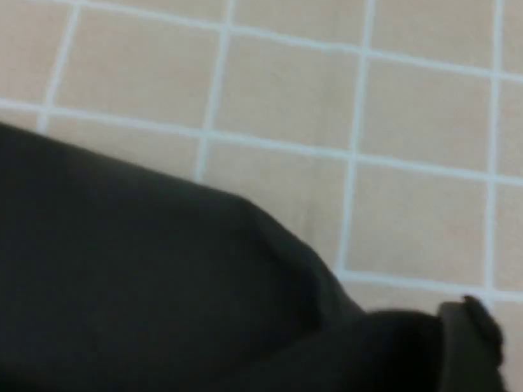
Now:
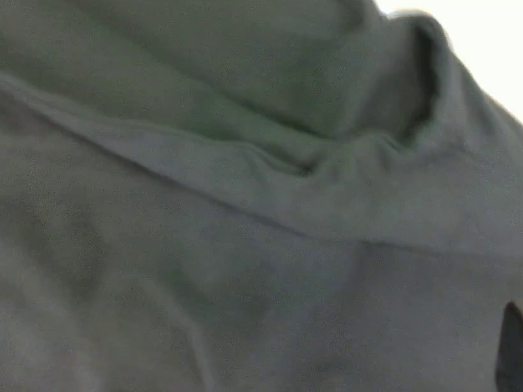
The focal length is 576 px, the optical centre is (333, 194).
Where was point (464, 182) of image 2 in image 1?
out of view
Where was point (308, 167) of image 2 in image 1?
out of view
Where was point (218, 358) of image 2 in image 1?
out of view
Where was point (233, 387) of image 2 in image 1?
out of view
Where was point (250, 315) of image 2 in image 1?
out of view
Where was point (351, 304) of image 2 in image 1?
out of view
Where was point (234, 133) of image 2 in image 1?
out of view
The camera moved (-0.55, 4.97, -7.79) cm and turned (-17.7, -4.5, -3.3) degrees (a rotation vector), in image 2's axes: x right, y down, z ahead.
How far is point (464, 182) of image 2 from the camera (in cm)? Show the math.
Same point in image 1: out of view, so can't triangulate
Depth ≈ 25.5 cm
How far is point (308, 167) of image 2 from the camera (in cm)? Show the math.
Same point in image 1: out of view, so can't triangulate
Depth ≈ 24.8 cm
